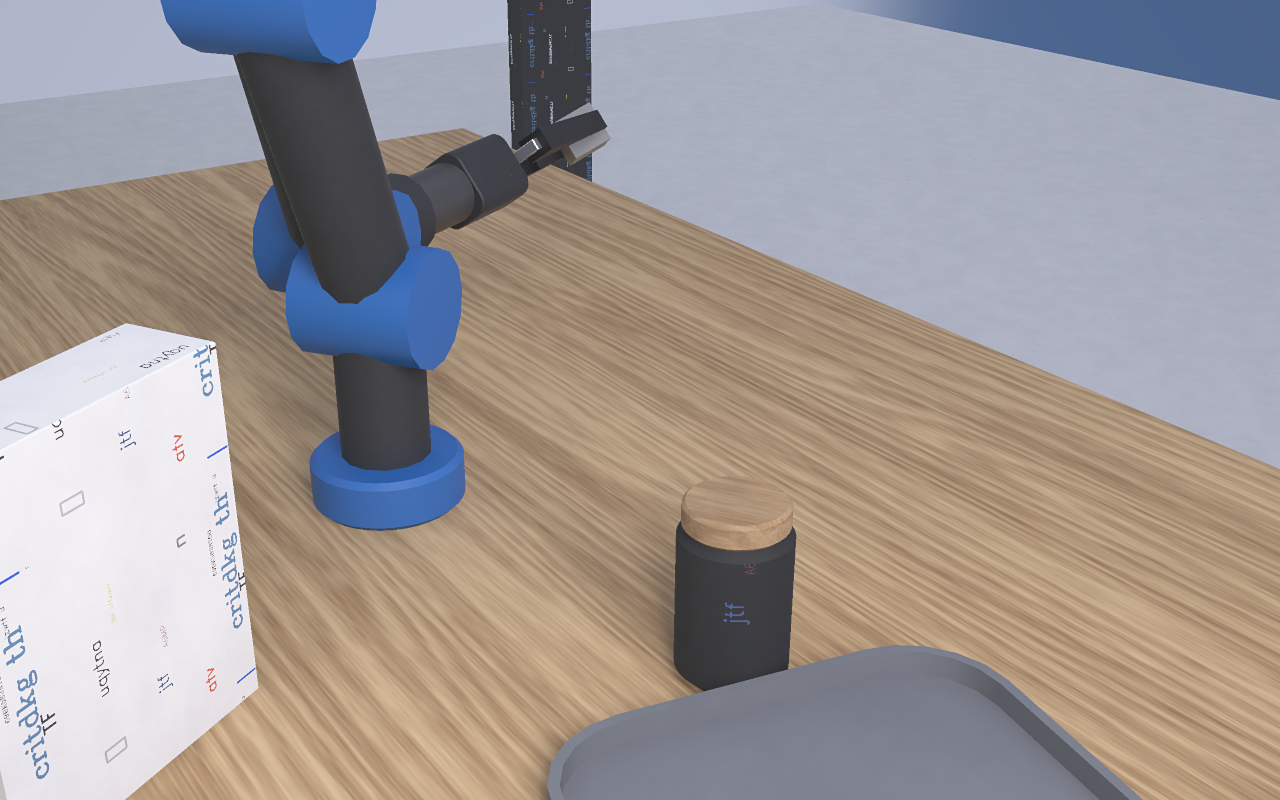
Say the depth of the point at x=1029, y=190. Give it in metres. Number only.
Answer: 3.944
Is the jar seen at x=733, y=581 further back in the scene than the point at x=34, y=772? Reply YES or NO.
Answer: YES.
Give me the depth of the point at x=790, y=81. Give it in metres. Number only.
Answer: 5.172
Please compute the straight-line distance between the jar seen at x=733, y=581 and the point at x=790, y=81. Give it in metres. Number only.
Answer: 4.620
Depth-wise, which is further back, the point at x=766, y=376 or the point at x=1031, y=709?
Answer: point at x=766, y=376
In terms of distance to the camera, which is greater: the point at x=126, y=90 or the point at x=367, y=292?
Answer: point at x=126, y=90
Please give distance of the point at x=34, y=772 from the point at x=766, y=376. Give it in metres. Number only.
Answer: 0.675
